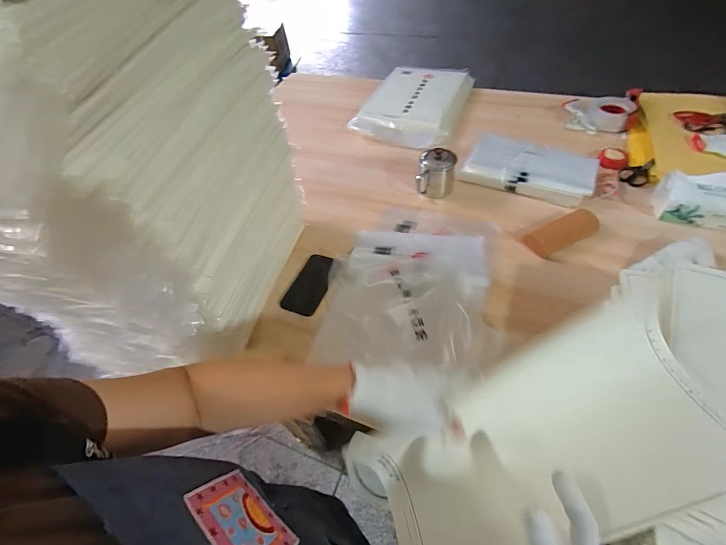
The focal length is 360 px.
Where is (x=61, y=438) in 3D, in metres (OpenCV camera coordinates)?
(-0.197, 0.108, 0.232)

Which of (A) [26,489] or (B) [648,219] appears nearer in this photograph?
(A) [26,489]

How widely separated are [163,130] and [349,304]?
0.414 meters

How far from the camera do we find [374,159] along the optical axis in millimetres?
1040

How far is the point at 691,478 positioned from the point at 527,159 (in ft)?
2.443

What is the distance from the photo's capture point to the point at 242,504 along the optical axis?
28.6 centimetres

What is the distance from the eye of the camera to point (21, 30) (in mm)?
235

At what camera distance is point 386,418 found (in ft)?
1.168

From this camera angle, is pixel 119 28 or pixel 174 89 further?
pixel 174 89

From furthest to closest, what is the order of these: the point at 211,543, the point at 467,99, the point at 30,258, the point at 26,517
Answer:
the point at 467,99
the point at 30,258
the point at 211,543
the point at 26,517

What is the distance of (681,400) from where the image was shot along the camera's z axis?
1.181 feet

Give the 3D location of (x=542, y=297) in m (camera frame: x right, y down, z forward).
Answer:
(0.351, 0.049, 0.695)

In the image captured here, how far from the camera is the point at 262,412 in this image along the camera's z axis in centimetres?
37.9

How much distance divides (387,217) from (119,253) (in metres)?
0.602

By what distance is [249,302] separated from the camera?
0.624 m

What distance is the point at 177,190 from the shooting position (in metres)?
0.418

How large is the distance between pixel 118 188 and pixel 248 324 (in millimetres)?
344

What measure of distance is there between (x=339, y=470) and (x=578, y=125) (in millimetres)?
1361

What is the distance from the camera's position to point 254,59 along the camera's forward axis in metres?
0.567

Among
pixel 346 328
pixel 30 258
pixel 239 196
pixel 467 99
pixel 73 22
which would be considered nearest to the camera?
pixel 73 22

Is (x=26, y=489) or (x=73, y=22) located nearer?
(x=26, y=489)

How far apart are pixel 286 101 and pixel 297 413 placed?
1285 millimetres

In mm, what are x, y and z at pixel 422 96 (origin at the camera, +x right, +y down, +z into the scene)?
(195, -579, 1170)
